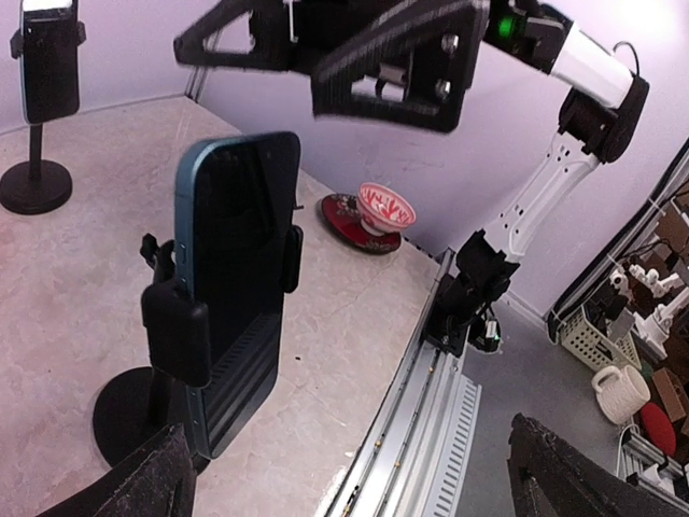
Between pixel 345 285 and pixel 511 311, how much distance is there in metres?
0.383

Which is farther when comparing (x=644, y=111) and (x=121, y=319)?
(x=644, y=111)

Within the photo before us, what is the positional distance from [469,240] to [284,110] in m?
0.514

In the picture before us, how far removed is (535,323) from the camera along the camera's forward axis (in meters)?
0.729

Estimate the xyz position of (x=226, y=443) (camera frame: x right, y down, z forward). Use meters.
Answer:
(-0.061, 0.094, 0.173)

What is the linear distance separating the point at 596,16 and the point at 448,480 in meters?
0.782

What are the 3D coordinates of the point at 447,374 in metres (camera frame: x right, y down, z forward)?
(0.140, 0.159, 0.497)

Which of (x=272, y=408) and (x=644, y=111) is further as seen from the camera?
(x=644, y=111)

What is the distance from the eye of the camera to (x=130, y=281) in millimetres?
379

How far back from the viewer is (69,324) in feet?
0.991

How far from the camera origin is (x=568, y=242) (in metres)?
0.688

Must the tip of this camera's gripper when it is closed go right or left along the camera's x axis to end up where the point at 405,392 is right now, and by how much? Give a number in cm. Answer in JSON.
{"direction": "right", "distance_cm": 7.2}

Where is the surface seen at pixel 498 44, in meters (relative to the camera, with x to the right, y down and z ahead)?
(0.115, -0.161, 0.239)

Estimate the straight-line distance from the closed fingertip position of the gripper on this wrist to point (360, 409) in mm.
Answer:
324

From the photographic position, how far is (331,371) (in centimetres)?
42.0

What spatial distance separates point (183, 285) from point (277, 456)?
262 mm

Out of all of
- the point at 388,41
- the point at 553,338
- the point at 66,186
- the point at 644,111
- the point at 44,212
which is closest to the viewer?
the point at 388,41

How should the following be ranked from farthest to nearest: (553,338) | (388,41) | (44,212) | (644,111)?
(553,338) > (644,111) > (44,212) > (388,41)

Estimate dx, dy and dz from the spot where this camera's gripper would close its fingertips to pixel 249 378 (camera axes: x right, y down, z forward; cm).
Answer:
(-4.9, 0.9, 8.5)

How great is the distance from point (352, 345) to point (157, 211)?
0.319 metres

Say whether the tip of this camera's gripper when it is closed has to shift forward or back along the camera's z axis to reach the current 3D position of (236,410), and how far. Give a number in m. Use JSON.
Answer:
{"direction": "forward", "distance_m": 0.079}

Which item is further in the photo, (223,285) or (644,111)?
(644,111)

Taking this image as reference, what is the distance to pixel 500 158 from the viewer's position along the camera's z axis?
68.1cm

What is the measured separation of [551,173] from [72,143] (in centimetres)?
73.0

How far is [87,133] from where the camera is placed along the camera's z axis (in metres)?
0.530

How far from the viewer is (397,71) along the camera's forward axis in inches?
6.30

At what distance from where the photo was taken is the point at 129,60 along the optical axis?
62.1 centimetres
